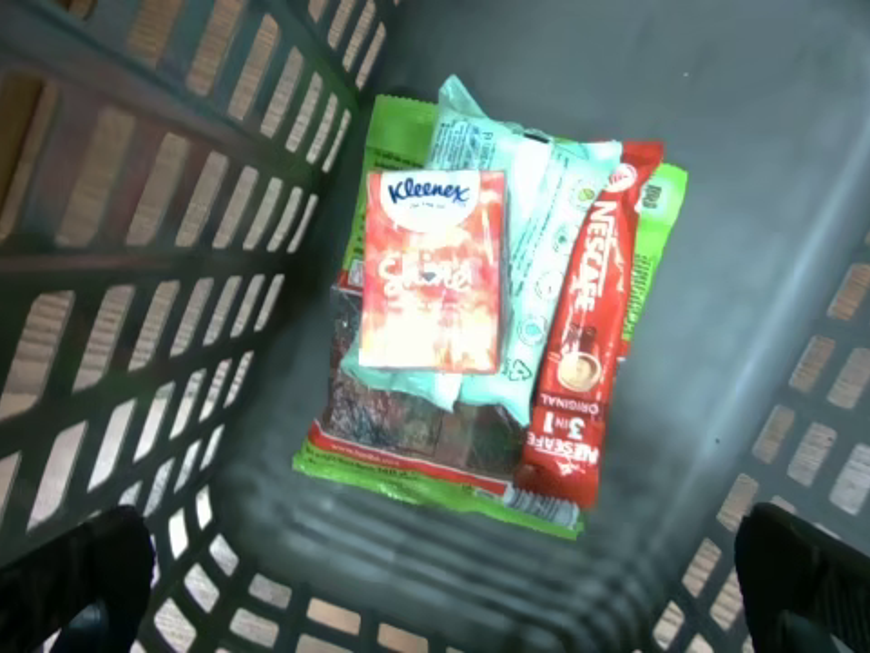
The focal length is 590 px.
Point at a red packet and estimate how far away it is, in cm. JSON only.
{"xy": [432, 292], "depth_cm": 21.5}
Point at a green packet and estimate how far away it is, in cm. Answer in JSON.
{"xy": [428, 456], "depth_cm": 25.9}
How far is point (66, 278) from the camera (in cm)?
11.5
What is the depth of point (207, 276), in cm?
17.8
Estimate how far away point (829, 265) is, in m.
0.274
